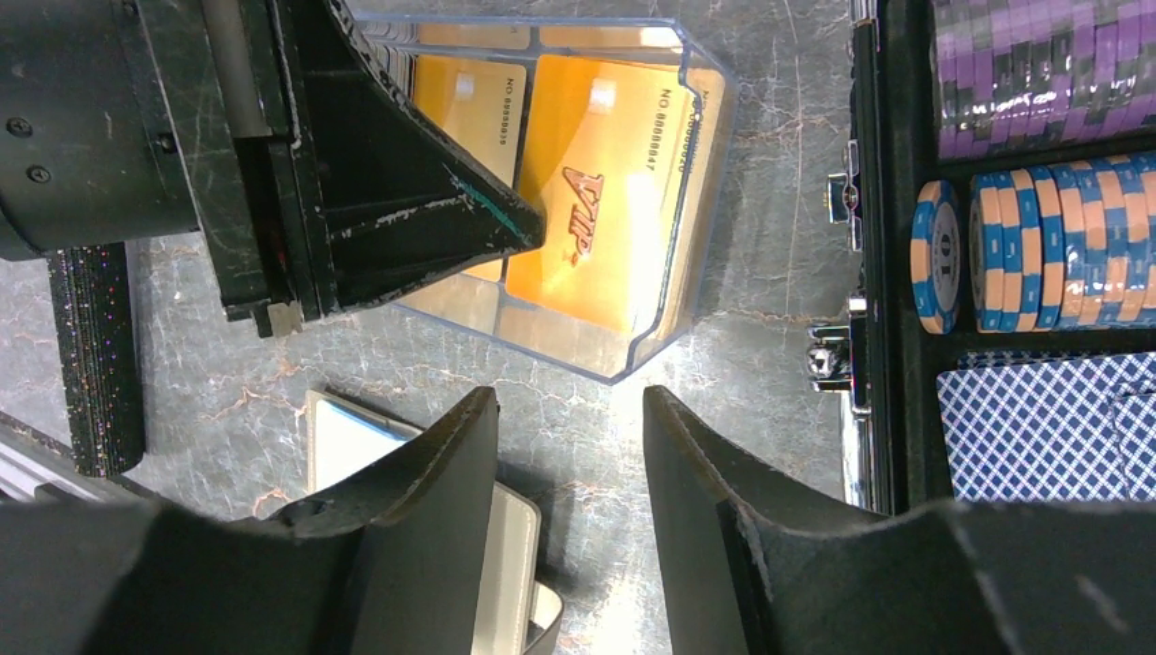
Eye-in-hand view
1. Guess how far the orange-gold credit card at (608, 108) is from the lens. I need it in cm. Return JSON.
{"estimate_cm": 19.3}
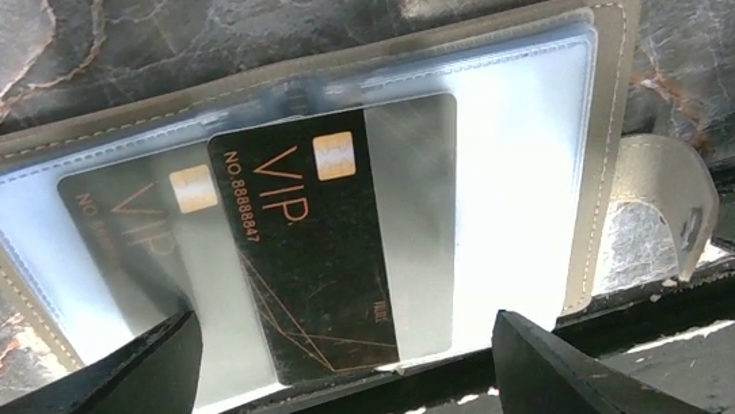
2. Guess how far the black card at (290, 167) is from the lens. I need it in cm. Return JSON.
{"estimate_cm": 13.0}
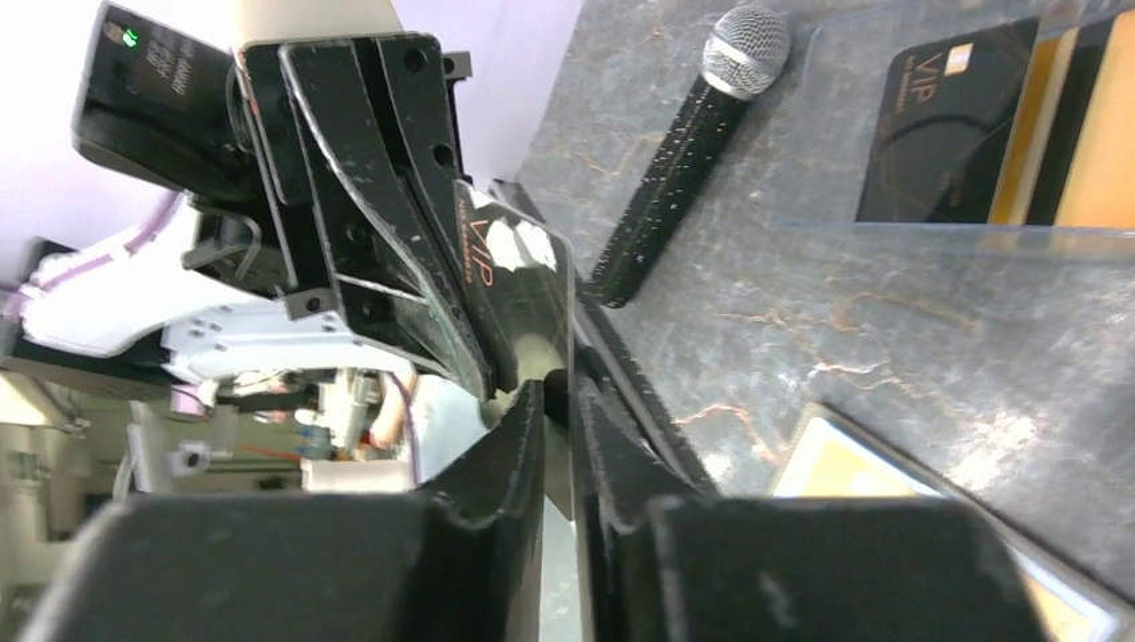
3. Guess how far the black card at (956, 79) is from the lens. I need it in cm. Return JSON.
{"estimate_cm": 26.5}
